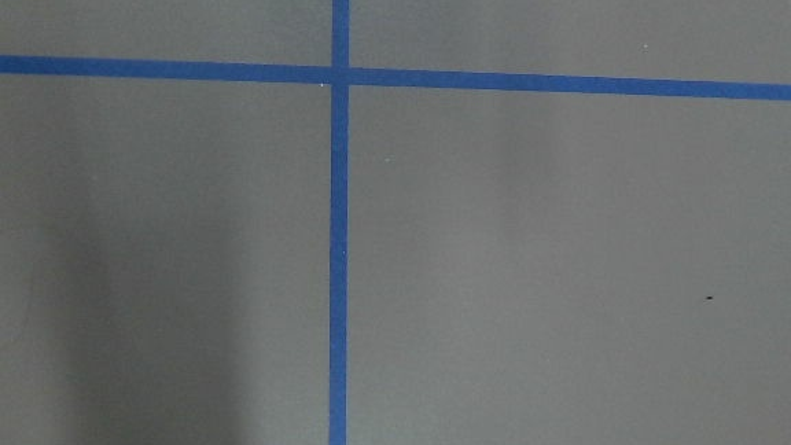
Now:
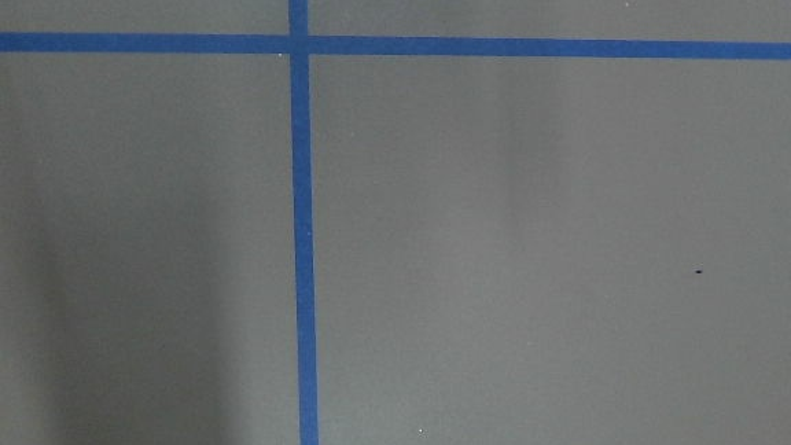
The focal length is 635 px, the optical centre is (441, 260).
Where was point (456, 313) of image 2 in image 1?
[479, 331]
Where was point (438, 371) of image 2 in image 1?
[461, 385]
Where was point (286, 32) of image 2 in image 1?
[328, 64]
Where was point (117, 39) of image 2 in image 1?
[172, 66]
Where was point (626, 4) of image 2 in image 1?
[644, 46]
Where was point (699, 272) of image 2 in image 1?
[710, 298]
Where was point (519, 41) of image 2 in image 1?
[544, 78]
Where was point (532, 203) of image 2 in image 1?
[553, 229]
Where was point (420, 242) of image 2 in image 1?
[448, 262]
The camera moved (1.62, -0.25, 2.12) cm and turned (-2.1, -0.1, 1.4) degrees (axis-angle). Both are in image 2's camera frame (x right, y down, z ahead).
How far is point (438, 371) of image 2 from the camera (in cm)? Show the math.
In image 1: (461, 385)
Lens distortion: small
Corrected for the turn = (461, 385) rotated by (2.1, 0.1, -1.4) degrees = (465, 360)
Disparity in x = 465 − 438 = 27 px
Pixels from centre = 465 − 441 = 24 px
Depth = (focal length × move right − pixels from centre × move ahead) ÷ disparity = (635 × 1.62 − 24 × 2.12) ÷ 27 = (1028.7 − 50.88) ÷ 27 = 977.82 ÷ 27 = 36.2 cm
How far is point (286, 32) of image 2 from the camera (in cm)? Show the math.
In image 1: (328, 64)
Lens distortion: small
Corrected for the turn = (328, 64) rotated by (2.1, 0.1, -1.4) degrees = (323, 41)
Disparity in x = 323 − 286 = 37 px
Pixels from centre = 323 − 441 = -118 px
Depth = (focal length × move right − pixels from centre × move ahead) ÷ disparity = (635 × 1.62 − (-118) × 2.12) ÷ 37 = (1028.7 − (-250.16)) ÷ 37 = 1278.86 ÷ 37 = 34.6 cm
